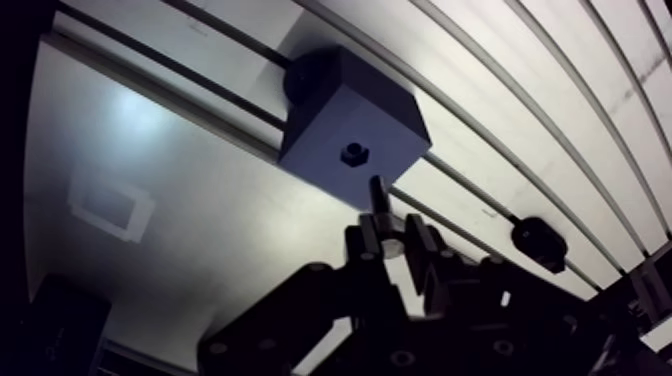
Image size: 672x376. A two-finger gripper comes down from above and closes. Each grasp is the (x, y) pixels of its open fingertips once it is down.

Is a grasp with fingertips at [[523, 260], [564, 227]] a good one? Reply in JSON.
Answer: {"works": true}

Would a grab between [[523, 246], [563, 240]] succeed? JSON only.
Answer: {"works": false, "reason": "slips"}

